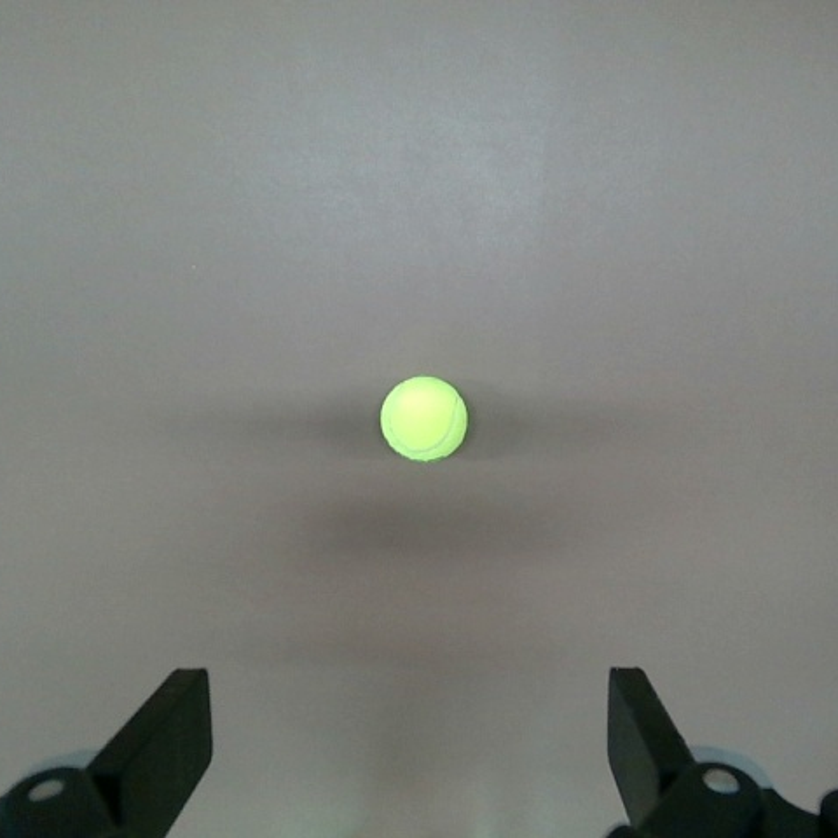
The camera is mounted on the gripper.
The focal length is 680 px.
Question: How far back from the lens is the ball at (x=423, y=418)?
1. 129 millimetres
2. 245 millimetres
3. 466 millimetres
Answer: 3.

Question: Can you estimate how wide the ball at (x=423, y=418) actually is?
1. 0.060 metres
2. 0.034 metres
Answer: 1.

